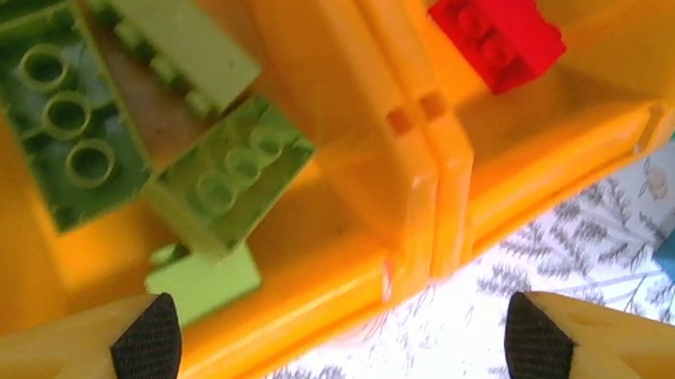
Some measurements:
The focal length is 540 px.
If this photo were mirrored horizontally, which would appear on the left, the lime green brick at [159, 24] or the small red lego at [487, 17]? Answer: The small red lego
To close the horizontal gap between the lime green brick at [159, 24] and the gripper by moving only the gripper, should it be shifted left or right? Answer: Left
